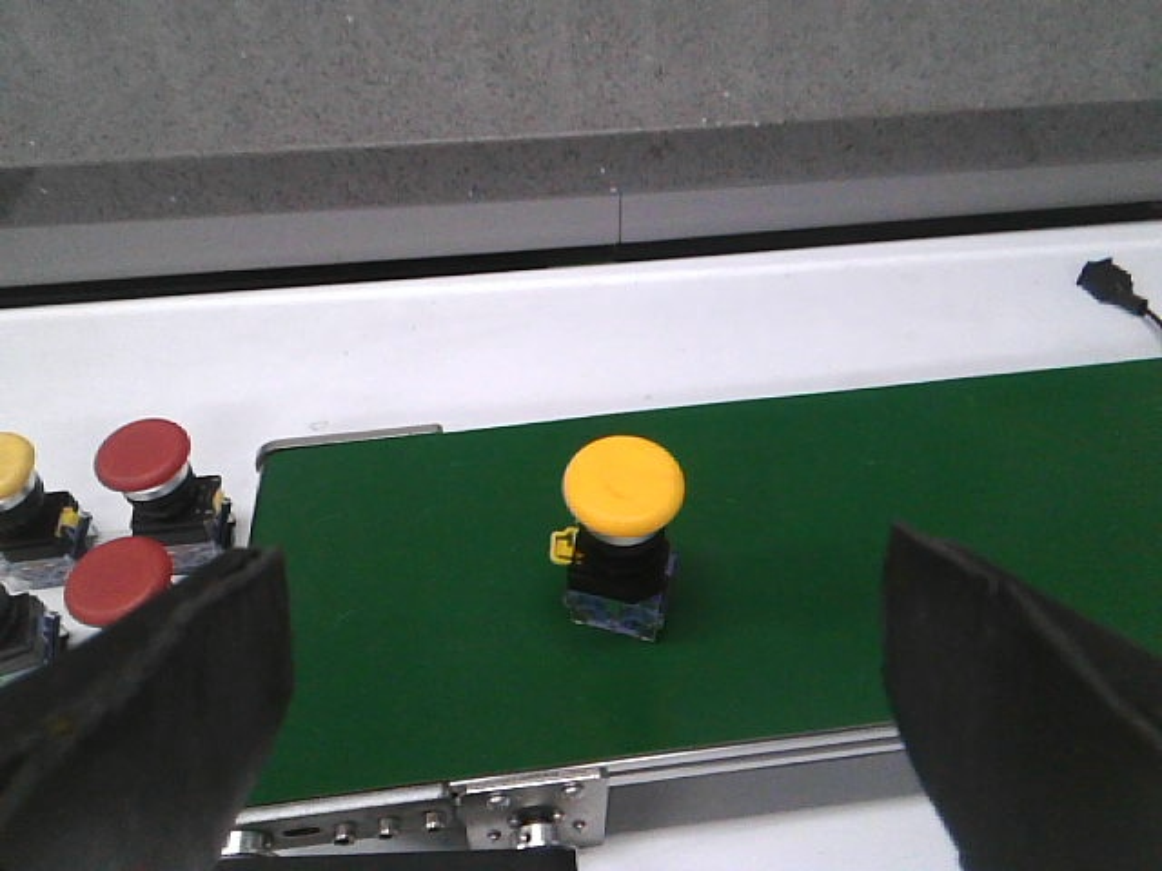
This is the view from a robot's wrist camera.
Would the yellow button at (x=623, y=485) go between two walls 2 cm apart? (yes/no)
No.

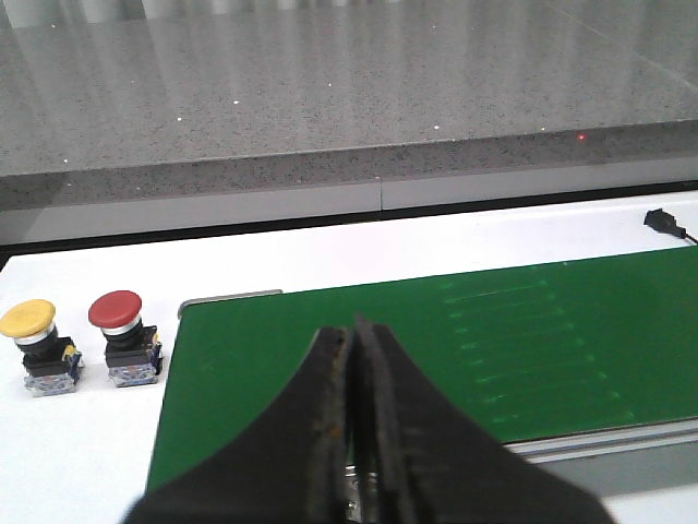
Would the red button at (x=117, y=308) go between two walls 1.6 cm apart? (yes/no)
No.

